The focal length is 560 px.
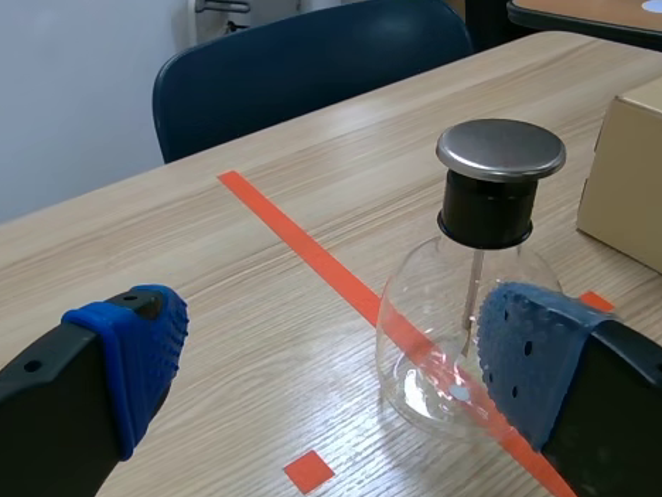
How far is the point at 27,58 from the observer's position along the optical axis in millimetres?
1341

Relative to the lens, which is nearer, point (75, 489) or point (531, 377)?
point (75, 489)

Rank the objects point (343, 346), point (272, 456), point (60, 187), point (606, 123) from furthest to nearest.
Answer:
point (60, 187), point (606, 123), point (343, 346), point (272, 456)

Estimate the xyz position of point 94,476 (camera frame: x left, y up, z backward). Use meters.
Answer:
(0.042, -0.040, -0.092)

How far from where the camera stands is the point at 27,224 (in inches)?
19.94

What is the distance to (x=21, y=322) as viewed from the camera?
1.301 ft

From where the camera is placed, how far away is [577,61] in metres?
0.695

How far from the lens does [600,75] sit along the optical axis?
0.655m

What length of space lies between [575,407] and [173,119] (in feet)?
1.909

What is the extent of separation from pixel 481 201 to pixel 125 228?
1.162 feet

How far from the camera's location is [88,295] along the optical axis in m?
0.415

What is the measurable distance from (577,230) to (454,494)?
24.6cm

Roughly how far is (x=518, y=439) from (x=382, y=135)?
368 millimetres

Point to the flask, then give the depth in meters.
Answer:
(500, 207), 0.227 meters

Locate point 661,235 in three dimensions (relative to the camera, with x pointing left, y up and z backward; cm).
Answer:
(-21.5, 0.8, -37.9)

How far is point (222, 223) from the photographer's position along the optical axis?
1.573 feet

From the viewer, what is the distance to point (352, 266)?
1.371ft

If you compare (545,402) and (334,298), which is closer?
(545,402)
